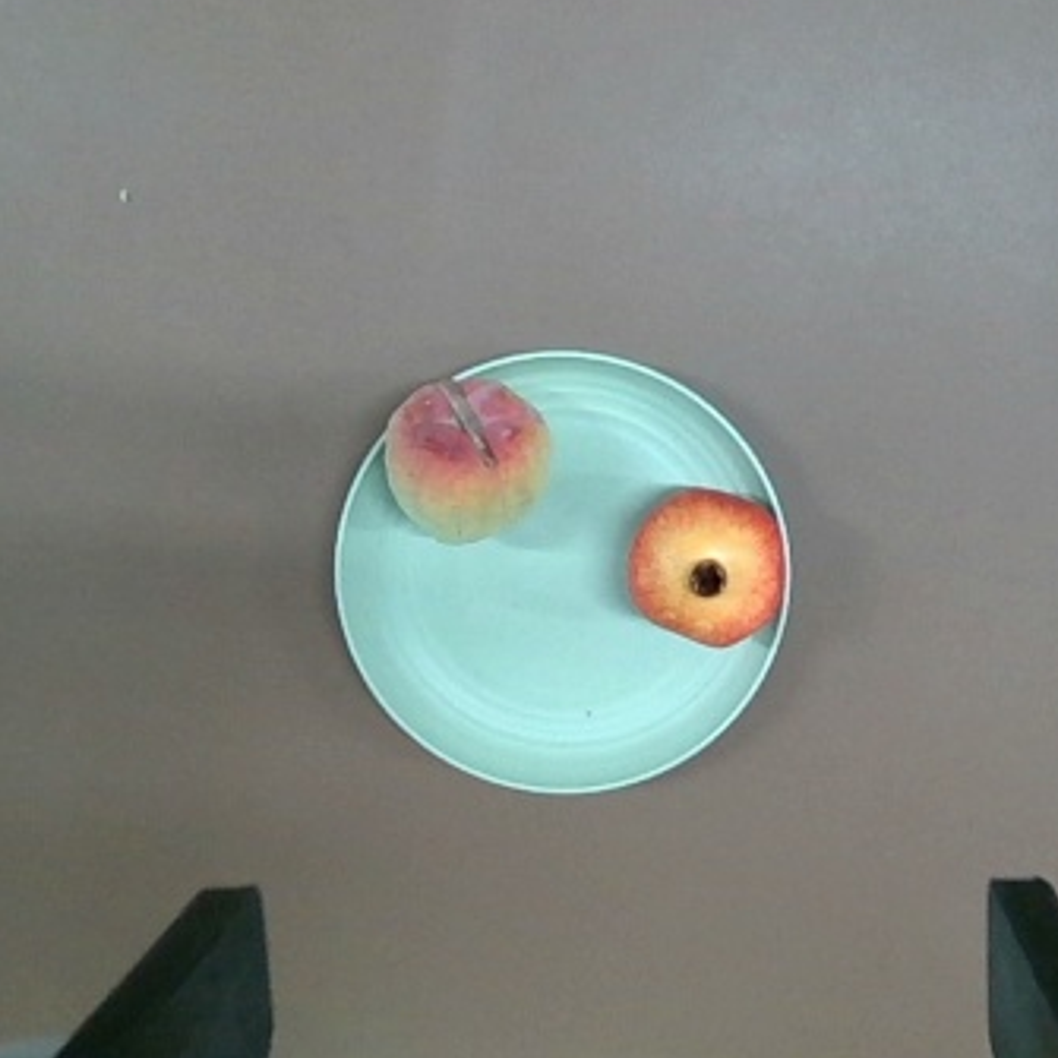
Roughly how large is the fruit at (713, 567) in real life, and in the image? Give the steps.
Physical size ≈ 7.4 cm
Edge pixels: (631, 547), (784, 585)
Size in the image = √((784 - 631)² + (585 - 547)²) = 158 px
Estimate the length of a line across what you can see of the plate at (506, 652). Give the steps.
Physical size ≈ 22.3 cm
Edge pixels: (562, 352), (562, 791)
Size in the image = 791 - 352 = 439 px
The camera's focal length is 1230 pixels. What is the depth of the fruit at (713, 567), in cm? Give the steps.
Distance from the camera = focal length × physical size / size in the image = 1230 × 7.4 / 158 = 57.6 cm
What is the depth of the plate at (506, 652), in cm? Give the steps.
Distance from the camera = focal length × physical size / size in the image = 1230 × 22.3 / 439 = 62.5 cm
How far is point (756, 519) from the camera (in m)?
0.576
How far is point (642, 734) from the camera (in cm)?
62.9
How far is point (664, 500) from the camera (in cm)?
58.2
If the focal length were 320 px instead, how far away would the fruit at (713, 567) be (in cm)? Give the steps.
Distance from the camera = focal length × physical size / size in the image = 320 × 7.4 / 158 = 15.0 cm
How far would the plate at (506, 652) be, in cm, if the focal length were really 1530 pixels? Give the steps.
Distance from the camera = focal length × physical size / size in the image = 1530 × 22.3 / 439 = 77.7 cm
